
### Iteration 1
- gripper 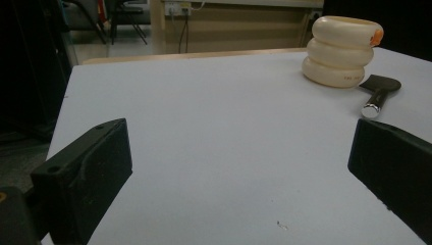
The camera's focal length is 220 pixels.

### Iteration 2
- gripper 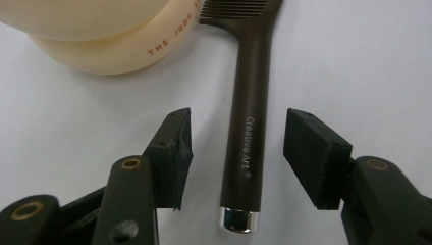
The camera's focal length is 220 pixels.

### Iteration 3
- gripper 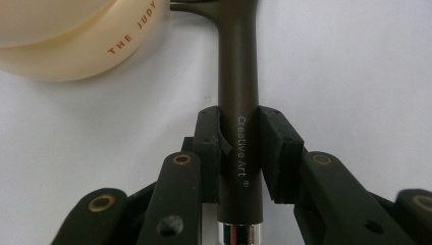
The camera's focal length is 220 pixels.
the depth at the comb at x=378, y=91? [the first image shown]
337 mm
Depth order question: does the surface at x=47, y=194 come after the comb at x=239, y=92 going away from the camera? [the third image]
yep
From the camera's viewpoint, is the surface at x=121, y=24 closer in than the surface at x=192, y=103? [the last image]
yep
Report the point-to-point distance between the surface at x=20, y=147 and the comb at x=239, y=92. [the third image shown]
118 mm
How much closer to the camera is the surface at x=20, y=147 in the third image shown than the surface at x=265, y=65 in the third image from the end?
328 mm
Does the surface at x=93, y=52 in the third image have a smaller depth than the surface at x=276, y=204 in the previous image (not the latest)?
yep
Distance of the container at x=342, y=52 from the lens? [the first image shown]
339 mm
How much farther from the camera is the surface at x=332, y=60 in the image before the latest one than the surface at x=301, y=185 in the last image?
63 mm
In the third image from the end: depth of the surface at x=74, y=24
2725 mm
